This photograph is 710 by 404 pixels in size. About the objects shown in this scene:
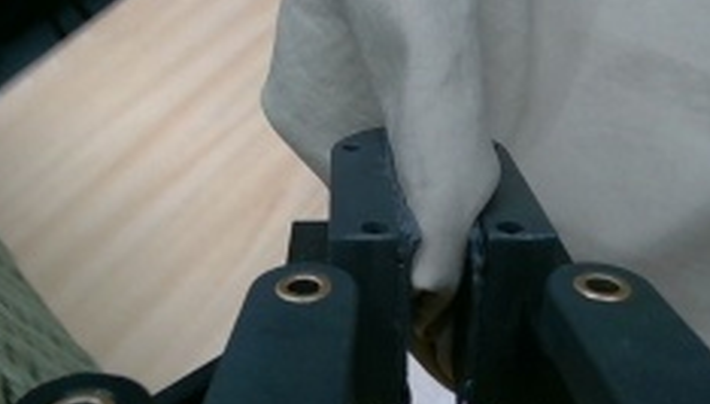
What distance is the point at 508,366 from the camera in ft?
0.281

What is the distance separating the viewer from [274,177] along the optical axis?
0.971 ft

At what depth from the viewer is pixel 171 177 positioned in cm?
31.9

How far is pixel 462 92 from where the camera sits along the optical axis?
0.095 meters

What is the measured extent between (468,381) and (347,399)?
0.033 m

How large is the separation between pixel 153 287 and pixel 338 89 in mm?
191

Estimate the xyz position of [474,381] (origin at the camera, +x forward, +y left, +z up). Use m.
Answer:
(0.087, -0.016, -0.024)

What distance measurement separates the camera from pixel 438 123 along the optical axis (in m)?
0.093

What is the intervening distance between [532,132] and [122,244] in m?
0.223

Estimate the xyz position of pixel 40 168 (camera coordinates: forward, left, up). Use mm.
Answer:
(359, 170, 18)

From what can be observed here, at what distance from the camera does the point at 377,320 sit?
8.5 cm

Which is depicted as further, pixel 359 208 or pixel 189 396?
pixel 359 208

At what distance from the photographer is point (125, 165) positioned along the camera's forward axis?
33.6cm

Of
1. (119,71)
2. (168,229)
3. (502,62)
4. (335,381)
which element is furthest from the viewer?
(119,71)

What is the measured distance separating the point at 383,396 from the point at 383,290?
0.60 inches

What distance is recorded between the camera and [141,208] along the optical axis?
31.2 cm

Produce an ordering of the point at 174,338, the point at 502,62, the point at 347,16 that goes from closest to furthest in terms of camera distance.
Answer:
1. the point at 347,16
2. the point at 502,62
3. the point at 174,338

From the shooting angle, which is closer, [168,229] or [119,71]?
[168,229]

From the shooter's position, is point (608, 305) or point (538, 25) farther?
point (538, 25)

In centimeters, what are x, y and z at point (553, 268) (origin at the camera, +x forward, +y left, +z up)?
(8.3, -2.5, -0.8)

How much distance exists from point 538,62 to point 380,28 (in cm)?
4.6

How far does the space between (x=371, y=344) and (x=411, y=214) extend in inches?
0.75

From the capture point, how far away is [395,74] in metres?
0.101
